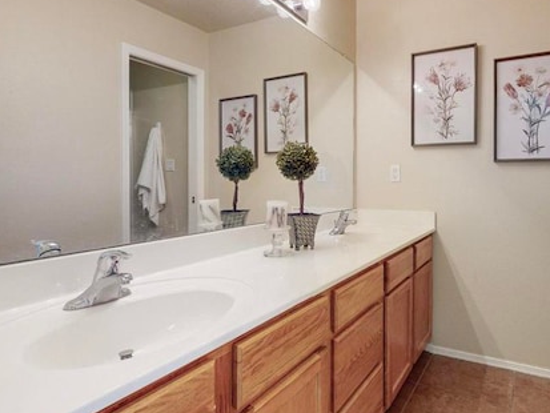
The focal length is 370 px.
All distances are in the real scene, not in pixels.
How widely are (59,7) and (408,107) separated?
6.30 feet

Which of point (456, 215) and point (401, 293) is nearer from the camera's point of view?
point (401, 293)

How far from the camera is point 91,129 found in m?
1.11

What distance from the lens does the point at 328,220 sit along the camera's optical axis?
2282 mm

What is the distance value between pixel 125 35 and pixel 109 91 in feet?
0.66

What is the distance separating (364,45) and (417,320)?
1772 millimetres

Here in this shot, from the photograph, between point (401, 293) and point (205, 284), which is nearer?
point (205, 284)

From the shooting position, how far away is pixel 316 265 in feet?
4.47

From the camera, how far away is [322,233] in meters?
2.12

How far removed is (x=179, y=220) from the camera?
139 centimetres

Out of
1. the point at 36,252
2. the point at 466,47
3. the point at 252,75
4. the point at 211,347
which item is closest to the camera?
the point at 211,347

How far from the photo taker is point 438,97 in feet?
7.07

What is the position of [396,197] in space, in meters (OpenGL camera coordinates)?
(0.80, 0.06, -2.37)

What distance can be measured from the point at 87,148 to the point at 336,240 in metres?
1.24

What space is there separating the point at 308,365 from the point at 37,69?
3.57ft

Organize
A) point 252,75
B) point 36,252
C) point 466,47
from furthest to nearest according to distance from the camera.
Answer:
point 466,47
point 252,75
point 36,252

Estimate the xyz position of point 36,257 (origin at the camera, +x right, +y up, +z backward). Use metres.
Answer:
(-0.61, -0.13, -0.99)

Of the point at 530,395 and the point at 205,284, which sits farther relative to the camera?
the point at 530,395

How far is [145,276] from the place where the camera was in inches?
48.2

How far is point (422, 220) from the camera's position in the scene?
2.28 metres

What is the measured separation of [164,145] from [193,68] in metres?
0.33

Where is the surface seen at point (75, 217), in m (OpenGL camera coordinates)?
(-0.57, -0.03, -1.10)

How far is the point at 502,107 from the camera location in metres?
1.98
